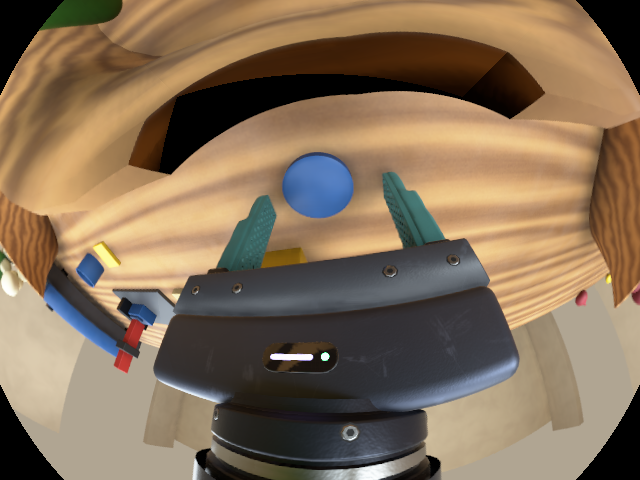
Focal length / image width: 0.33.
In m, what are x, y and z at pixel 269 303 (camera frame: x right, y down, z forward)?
(-0.015, 0.019, 0.060)

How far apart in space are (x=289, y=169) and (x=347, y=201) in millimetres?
48

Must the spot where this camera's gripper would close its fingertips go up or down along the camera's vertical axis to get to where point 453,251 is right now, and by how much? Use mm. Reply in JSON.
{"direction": "down", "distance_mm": 36}

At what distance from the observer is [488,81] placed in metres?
0.012

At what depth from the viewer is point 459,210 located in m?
0.164

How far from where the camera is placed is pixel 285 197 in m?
0.155

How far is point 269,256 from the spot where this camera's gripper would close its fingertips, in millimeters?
87

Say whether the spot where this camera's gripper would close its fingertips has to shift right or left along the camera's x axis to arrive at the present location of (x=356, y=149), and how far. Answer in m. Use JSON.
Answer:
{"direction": "right", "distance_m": 0.021}

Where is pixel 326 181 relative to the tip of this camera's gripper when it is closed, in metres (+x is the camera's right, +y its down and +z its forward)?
(0.000, -0.008, -0.006)

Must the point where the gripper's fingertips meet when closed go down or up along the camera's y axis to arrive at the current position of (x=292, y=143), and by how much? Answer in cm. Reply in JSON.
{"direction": "up", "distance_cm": 3.4}

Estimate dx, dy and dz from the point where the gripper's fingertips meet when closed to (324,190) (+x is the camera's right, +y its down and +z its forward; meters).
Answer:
(-0.001, -0.003, -0.001)

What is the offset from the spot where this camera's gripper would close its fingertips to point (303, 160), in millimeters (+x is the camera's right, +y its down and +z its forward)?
(-15, -21, -15)

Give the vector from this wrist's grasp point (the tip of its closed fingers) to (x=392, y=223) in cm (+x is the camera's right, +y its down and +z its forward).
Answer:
(5.9, 1.8, 2.9)

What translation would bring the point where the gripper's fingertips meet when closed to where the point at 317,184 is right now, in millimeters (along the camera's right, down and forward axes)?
(-6, -6, -4)

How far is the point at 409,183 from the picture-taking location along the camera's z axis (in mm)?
151

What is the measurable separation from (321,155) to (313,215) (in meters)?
0.048

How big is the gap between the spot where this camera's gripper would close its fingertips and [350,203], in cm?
2.7

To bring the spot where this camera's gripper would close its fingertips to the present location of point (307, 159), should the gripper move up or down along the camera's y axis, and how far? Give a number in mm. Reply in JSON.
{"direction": "up", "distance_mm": 21}

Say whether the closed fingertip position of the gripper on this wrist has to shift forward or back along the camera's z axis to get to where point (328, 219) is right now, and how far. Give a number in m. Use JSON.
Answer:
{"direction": "forward", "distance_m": 0.029}

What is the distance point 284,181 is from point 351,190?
48mm
